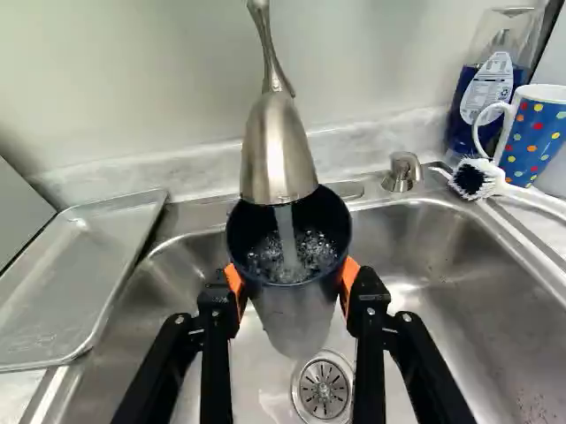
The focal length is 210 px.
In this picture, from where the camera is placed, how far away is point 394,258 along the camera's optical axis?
0.434 m

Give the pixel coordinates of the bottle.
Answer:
(460, 132)

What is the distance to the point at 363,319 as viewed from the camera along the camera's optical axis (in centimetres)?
11.9

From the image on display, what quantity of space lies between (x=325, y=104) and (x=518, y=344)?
18.46 inches

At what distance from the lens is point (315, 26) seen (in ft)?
1.055

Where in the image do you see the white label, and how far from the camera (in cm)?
(488,88), 32.2 cm

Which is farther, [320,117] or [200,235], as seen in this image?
[320,117]

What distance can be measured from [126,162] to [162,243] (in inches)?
7.47

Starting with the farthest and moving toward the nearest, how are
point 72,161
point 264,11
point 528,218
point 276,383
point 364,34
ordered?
point 72,161 > point 276,383 > point 364,34 > point 528,218 > point 264,11

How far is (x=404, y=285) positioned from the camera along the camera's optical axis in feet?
1.477

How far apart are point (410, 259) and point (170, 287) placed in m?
0.459

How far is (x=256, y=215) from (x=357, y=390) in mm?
112

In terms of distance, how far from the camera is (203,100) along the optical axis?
0.374 metres

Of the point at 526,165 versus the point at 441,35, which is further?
the point at 441,35

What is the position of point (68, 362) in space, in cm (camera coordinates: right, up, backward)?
(-25.7, -16.5, -23.4)

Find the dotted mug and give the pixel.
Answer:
[537,134]

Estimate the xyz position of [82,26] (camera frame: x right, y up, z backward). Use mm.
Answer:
(-306, 284, -292)

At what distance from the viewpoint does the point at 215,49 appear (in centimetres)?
32.9

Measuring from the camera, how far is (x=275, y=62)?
26.0 cm

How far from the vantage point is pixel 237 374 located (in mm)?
393
